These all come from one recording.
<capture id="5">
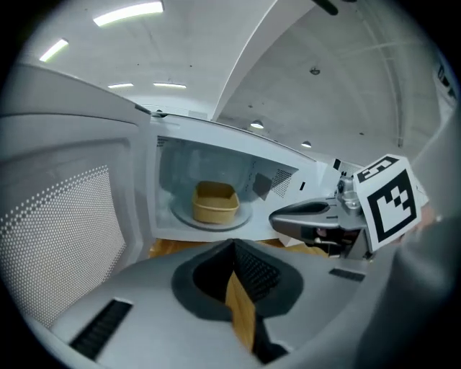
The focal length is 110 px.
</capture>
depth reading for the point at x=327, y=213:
104 millimeters
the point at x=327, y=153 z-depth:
4493 millimeters
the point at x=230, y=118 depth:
5728 millimeters
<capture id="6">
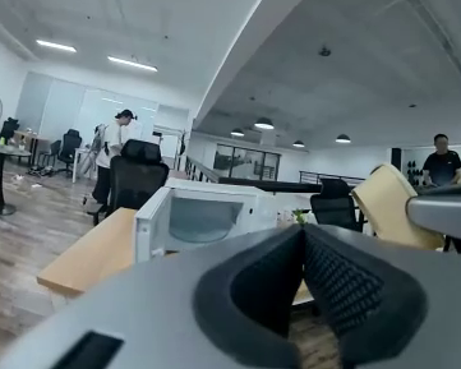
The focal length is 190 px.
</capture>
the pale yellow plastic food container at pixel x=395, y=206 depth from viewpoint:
140 millimeters
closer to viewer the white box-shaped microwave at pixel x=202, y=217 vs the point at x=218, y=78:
the white box-shaped microwave at pixel x=202, y=217
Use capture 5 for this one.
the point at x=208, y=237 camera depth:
220 millimeters
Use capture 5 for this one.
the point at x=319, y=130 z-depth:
4203 millimeters
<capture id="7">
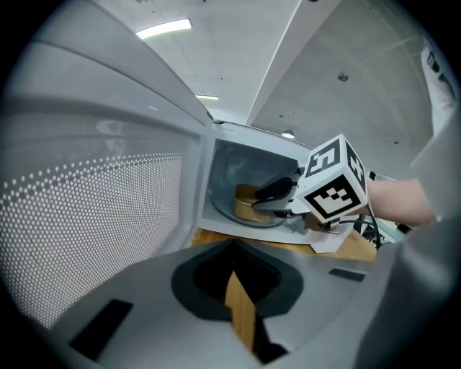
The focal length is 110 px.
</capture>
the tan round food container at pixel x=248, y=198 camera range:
346 millimeters
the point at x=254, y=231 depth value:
243 millimeters
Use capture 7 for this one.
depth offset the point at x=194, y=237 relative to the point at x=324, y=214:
122 millimeters
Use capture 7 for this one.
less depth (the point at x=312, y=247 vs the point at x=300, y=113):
the point at x=312, y=247
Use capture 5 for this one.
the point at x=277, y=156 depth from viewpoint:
188 millimeters
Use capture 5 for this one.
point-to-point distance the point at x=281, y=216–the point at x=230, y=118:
6810 millimeters
